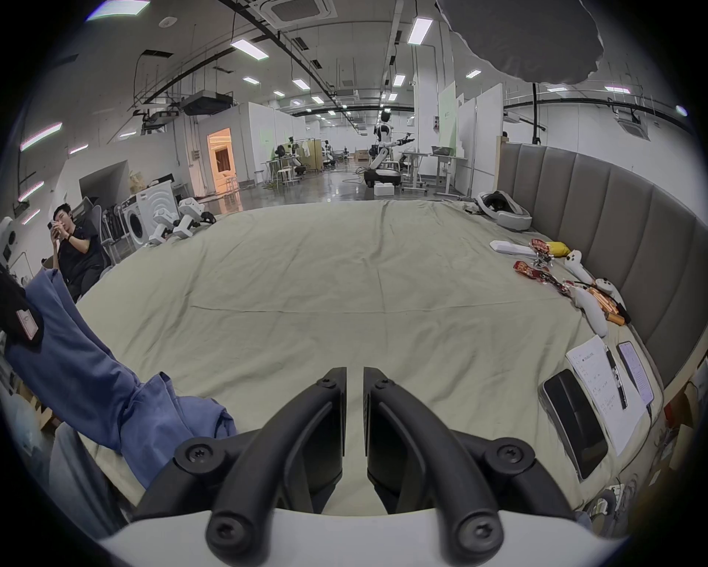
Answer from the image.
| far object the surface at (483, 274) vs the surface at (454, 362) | The surface at (483, 274). |
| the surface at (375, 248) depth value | 511 mm. |
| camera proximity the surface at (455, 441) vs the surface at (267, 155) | The surface at (455, 441). |
